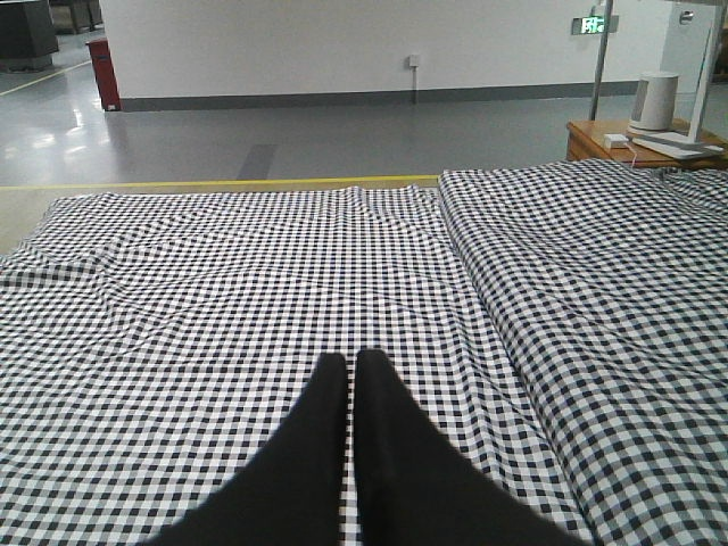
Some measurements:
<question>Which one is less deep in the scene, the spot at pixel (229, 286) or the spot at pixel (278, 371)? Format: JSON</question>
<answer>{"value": "spot at pixel (278, 371)"}</answer>
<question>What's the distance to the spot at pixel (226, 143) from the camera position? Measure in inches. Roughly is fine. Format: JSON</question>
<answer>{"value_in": 150}</answer>
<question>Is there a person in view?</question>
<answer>No, nobody is visible.</answer>
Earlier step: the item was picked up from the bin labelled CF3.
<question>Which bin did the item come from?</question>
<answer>Bin CF3</answer>
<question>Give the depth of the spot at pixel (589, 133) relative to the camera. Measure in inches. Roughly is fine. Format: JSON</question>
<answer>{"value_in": 74}</answer>
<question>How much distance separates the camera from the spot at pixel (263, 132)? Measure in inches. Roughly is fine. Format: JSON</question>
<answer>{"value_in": 158}</answer>
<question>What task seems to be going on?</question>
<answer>No clear task is visible; the dark gripper is over a checked cloth with nothing visibly held.</answer>
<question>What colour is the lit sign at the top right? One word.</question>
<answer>Green</answer>
